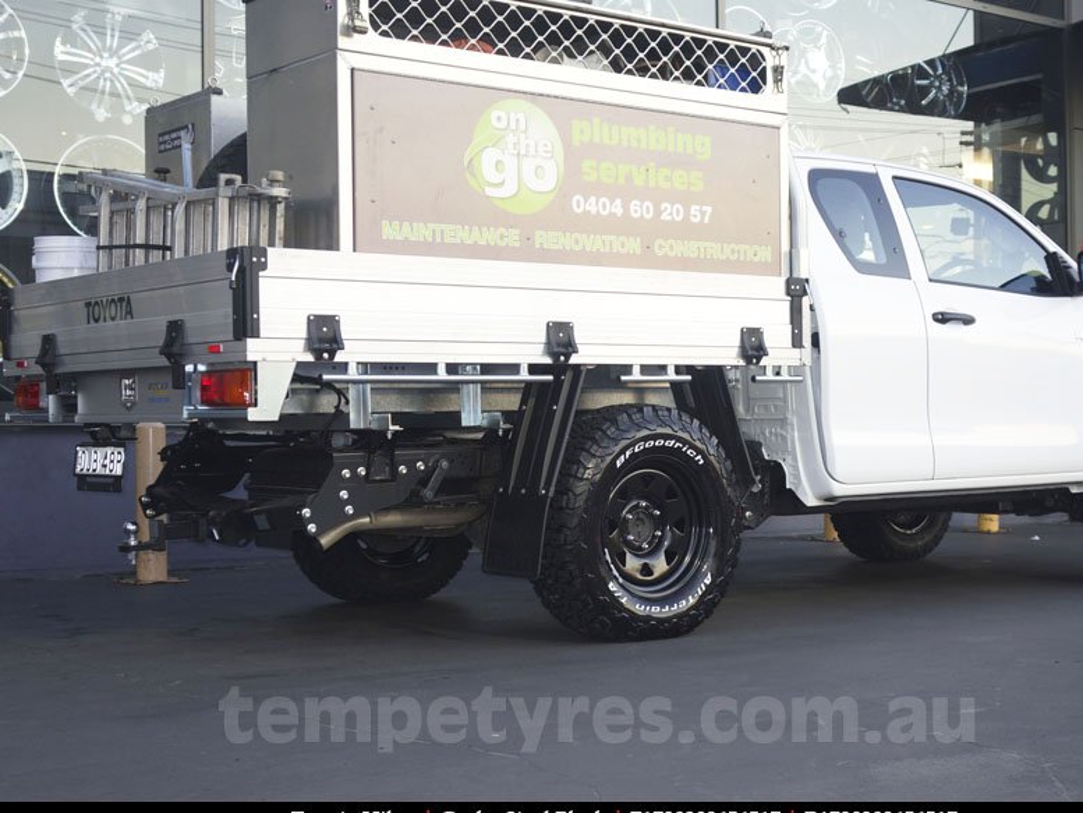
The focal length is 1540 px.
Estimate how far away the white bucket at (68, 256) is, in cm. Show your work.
Opposite edges: (31, 258), (97, 257)
True span ~ 29.1 cm
Span in the image = sqrt((97 - 31)**2 + (258 - 257)**2) = 66 px
Distance from the camera = focal length * true span / span in the image = 1540 * 29.1 / 66 = 679.0 cm
